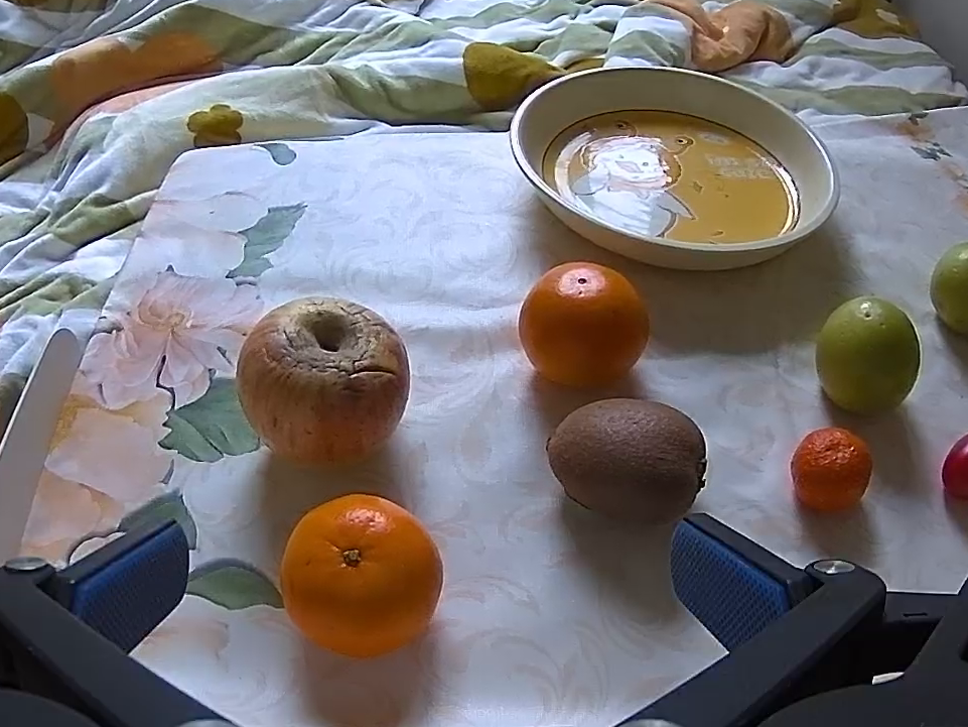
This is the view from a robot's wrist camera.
[request] How much distance separates the camera from the wrinkled apple @ (322, 378)? Answer in centimetres.
[reply] 27.4 centimetres.
[request] How much distance separates the camera from the kiwi @ (628, 458)? Answer in centimetres.
[reply] 26.7 centimetres.
[request] How much distance separates the camera from the empty cream-and-yellow bowl @ (816, 151)? Answer in centimetres.
[reply] 40.6 centimetres.
[request] How much distance separates the camera from the rumpled flowered quilt @ (25, 132)? Answer in centimetres.
[reply] 87.3 centimetres.
[request] How much distance separates the camera from the floral tablecloth @ (429, 252)? Answer in centimetres.
[reply] 40.5 centimetres.
